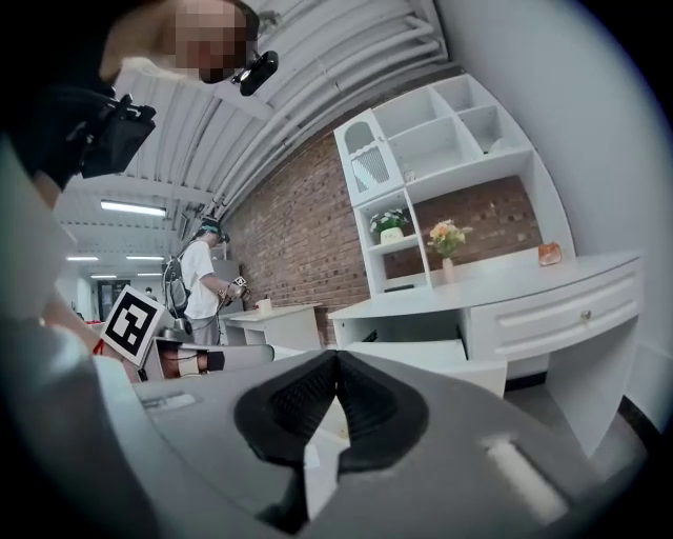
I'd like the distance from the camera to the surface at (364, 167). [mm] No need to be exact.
809 mm

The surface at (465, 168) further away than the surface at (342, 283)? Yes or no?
no

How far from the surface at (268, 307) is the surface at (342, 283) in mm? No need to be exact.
674 mm

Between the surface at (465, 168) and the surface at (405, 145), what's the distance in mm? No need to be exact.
399 mm

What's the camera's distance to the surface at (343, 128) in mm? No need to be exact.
883 mm

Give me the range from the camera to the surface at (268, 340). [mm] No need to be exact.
887 mm

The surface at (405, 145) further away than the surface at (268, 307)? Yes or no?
no

